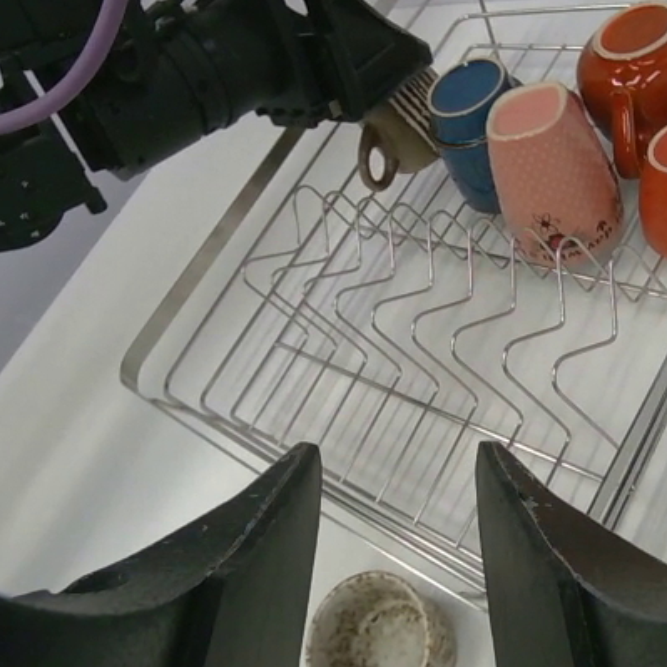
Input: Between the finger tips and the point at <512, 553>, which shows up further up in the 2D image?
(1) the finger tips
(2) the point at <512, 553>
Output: 1
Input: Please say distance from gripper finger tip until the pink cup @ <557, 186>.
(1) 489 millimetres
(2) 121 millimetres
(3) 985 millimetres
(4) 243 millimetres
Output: 4
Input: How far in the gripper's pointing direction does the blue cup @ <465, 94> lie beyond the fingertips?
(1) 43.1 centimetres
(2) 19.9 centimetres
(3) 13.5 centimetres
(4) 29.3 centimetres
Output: 4
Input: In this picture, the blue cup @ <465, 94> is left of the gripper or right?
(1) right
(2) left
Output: 1
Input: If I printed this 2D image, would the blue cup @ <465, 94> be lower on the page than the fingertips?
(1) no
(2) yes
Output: 1
